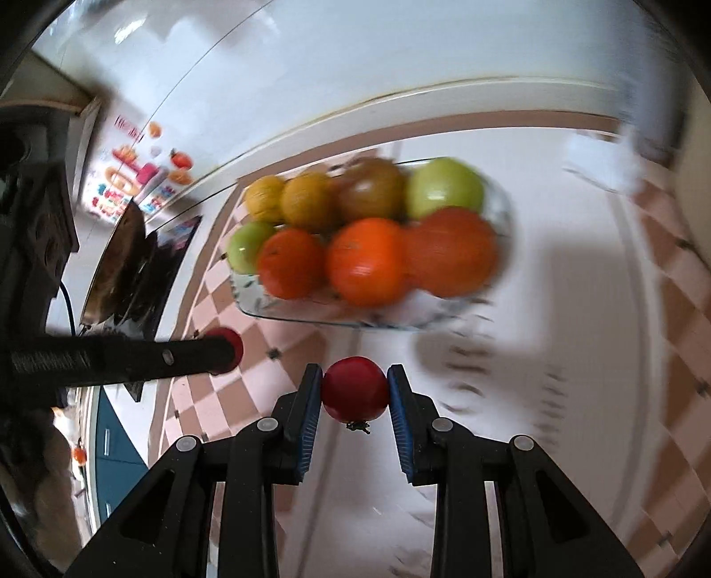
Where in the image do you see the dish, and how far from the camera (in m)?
(285, 311), 0.244 m

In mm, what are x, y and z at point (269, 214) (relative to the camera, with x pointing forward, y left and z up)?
(262, 85, 88)

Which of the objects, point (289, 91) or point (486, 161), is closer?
point (486, 161)

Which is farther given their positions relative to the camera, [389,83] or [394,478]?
[389,83]

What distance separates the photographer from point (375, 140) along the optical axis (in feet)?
1.03

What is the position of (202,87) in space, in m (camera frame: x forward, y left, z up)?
(0.270, 0.227, 0.321)

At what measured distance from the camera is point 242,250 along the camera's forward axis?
9.94 inches

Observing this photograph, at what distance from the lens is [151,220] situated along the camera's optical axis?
680mm

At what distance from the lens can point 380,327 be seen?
0.18 metres

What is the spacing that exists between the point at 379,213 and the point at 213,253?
12.64 inches

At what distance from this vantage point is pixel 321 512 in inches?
6.70

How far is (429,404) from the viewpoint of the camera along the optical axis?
9.3cm

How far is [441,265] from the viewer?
5.42 inches

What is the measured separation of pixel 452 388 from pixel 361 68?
1.149ft

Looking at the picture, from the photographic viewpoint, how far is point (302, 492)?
0.18 meters

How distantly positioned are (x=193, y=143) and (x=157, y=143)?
101 mm

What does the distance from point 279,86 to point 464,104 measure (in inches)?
9.55

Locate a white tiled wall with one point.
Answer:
(356,58)

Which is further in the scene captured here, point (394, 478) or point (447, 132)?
point (447, 132)
